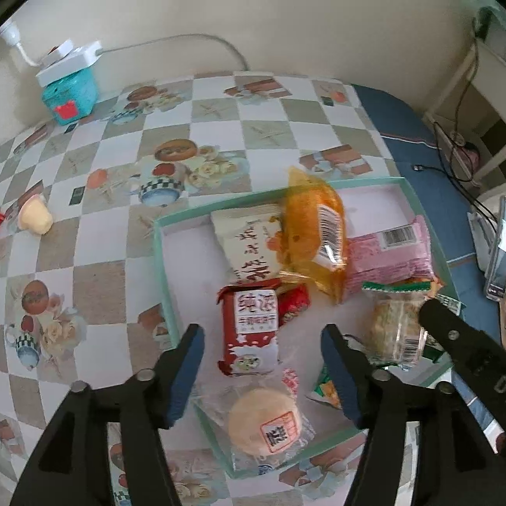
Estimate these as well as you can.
If a curtain were drawn across the photo starting from the left edge, would the shallow mint-green-rimmed cardboard tray at [425, 373] be hidden before the centre is?
A. yes B. no
B
Suppose the image is cut in two down the middle and only the right piece is saved. Is the part of the shallow mint-green-rimmed cardboard tray at [425, 373] in the saved piece?
A. no B. yes
B
